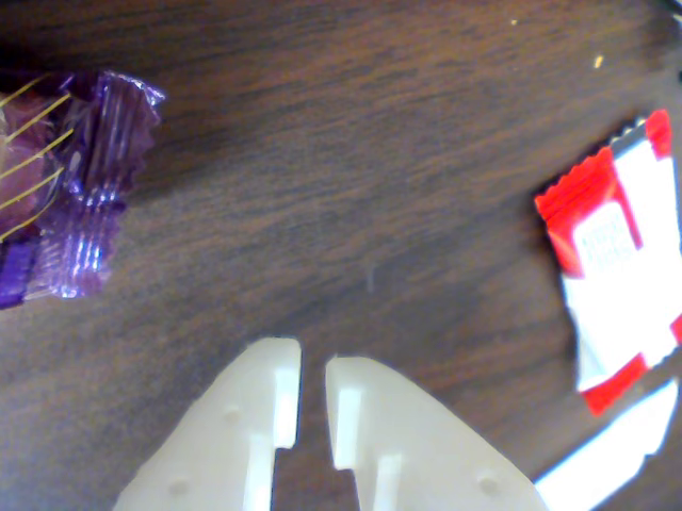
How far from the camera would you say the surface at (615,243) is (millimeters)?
It's 258 mm away.
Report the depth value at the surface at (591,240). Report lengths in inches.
Around 9.8 in.
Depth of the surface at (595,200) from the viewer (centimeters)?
The surface at (595,200) sits about 24.1 cm away.
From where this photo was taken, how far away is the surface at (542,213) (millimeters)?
Roughly 230 mm.
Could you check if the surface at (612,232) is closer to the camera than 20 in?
Yes.
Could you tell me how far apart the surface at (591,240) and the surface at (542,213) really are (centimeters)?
It comes to 5.1 cm.
